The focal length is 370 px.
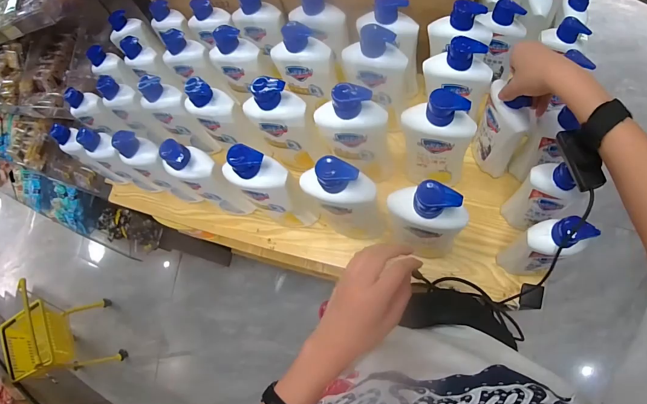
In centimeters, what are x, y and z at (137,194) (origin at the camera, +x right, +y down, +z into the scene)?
(-43.3, -2.1, 78.5)

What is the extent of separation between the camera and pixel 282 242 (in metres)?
0.67

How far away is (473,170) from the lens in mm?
620

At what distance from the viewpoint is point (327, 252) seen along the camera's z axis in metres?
0.65

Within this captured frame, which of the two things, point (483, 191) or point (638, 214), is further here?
point (483, 191)

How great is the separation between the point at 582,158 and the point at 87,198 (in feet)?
4.28

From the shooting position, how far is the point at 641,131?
24.3cm

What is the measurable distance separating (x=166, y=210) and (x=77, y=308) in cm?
163.2

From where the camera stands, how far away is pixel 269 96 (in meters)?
0.49

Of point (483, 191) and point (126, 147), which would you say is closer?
point (126, 147)

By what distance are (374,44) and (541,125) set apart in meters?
0.26

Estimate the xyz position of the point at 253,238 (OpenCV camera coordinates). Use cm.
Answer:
(-13.0, 6.6, 68.2)

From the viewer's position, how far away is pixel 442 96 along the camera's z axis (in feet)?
1.41

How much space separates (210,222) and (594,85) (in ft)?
2.17

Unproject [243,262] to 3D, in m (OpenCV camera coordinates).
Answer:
(-0.367, 0.269, 1.648)

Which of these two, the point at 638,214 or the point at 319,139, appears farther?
the point at 319,139

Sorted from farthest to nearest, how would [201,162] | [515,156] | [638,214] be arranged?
[515,156], [201,162], [638,214]

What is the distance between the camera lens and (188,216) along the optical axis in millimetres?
737

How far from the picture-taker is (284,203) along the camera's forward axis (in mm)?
559

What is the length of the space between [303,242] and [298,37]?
34.4 centimetres

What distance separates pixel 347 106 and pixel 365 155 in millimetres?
117

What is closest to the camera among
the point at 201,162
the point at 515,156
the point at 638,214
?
the point at 638,214

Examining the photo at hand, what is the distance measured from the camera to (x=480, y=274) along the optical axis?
0.57 meters
